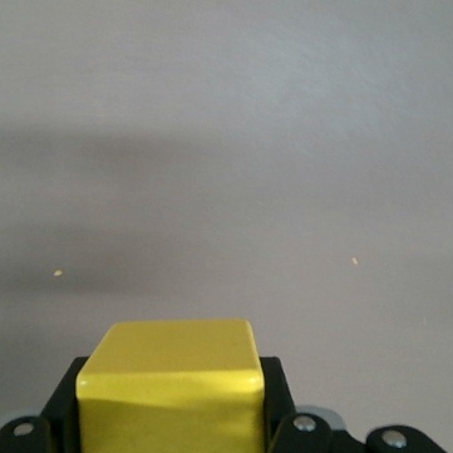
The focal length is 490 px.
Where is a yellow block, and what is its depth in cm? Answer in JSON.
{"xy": [171, 392], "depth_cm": 12.5}
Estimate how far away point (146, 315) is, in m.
0.412
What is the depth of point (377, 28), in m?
0.364
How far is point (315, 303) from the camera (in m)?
0.407
